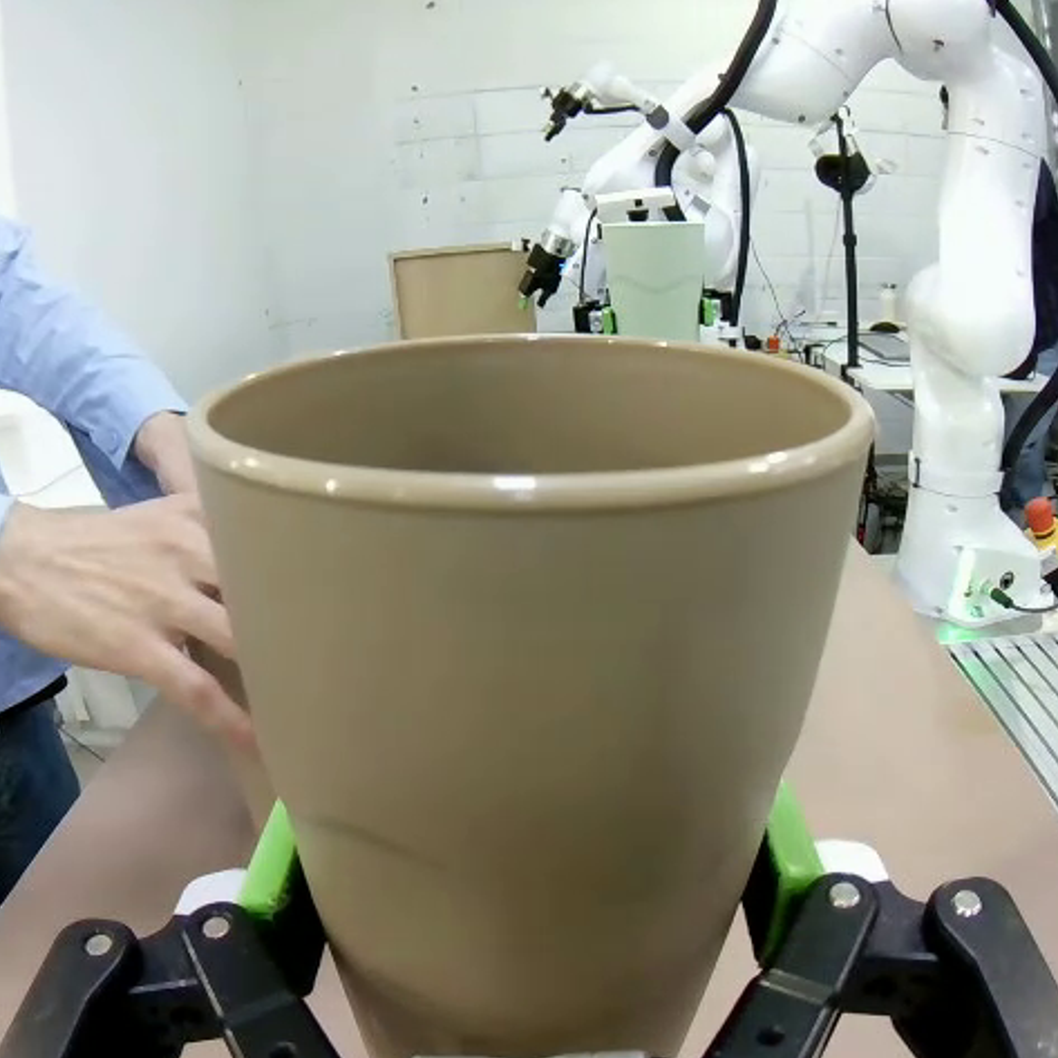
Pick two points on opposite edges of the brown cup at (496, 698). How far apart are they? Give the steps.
Actual span: about 5.8 cm
Opposite edges: (253, 706), (810, 688)
Apparent span = sqrt((810 - 253)^2 + (706 - 688)^2) = 557 px
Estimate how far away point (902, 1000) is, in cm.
8.1
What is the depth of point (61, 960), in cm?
8.2
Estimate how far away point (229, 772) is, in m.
0.496
